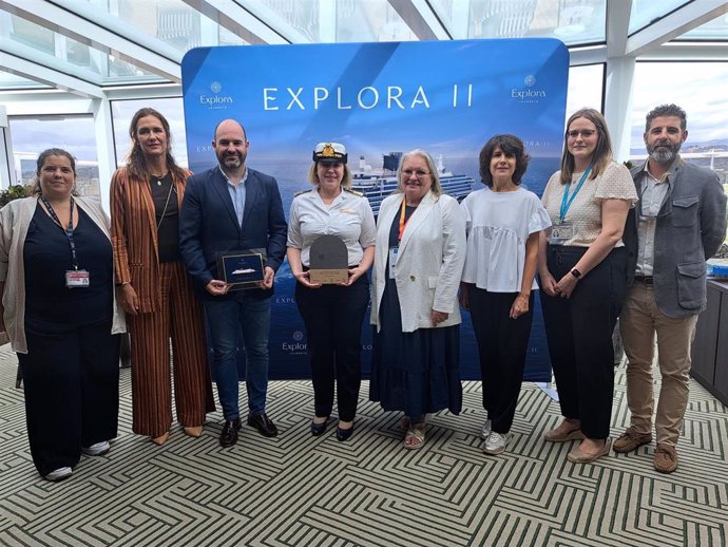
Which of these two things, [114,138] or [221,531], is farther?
[114,138]

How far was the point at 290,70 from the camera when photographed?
3.12 meters

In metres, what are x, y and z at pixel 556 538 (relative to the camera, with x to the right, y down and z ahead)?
(0.78, 1.07, 1.98)

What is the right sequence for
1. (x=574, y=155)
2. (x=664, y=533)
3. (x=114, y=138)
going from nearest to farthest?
(x=664, y=533) → (x=574, y=155) → (x=114, y=138)

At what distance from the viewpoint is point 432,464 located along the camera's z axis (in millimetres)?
2576

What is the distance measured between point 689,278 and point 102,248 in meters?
2.83

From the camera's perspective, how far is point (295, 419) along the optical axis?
315 cm

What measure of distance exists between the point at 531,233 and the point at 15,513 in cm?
271

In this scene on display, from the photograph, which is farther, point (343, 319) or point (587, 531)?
point (343, 319)

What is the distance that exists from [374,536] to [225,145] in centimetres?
197

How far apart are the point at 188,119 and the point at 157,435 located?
1932mm

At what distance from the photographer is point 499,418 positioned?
8.70 feet

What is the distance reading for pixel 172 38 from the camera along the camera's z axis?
213 inches

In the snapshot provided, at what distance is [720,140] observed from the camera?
4.56 m

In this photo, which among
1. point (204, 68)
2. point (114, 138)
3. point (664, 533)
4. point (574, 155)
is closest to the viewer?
point (664, 533)

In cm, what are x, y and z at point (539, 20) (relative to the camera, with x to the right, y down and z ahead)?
(169, -243, 473)

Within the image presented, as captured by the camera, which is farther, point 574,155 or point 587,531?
point 574,155

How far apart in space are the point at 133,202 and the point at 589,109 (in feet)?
7.58

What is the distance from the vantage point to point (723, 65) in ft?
15.3

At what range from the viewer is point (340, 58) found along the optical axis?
3107 mm

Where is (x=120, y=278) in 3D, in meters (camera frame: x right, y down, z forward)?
(-1.26, 0.02, 2.54)

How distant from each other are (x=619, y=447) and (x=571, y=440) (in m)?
0.24

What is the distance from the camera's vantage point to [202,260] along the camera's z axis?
2549mm
